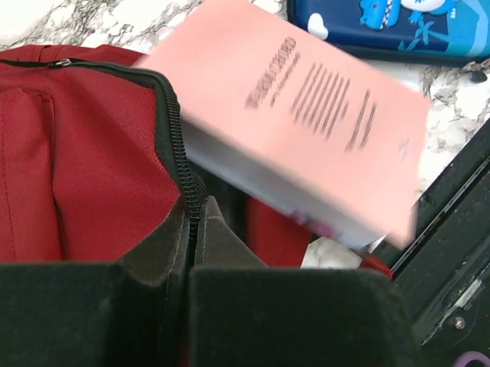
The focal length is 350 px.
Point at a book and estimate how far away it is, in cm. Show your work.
Pixel: (315, 133)
Endpoints: (154, 48), (416, 187)
Span in the image = √((416 − 154)² + (187 − 48)²) = 297 px
True span ≈ 22.8 cm
Distance from the camera = focal length × true span / span in the image = 350 × 22.8 / 297 = 26.9 cm
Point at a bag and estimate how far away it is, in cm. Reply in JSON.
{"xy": [58, 161], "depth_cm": 23.5}
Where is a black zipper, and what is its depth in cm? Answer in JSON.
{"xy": [190, 183], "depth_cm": 12.7}
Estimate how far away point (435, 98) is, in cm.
37.5
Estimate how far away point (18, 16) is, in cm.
37.1
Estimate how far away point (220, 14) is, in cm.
29.5
